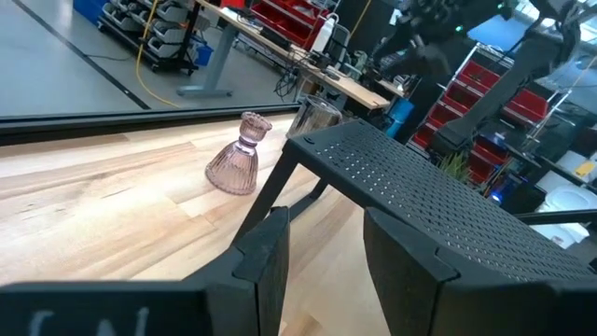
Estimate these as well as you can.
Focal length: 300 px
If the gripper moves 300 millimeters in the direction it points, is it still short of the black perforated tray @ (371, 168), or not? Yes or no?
no
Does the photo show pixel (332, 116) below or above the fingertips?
above
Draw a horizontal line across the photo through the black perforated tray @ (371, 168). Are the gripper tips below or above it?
below
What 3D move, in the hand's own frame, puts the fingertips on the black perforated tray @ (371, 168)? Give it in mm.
51 to the right / 33 down / 152 forward
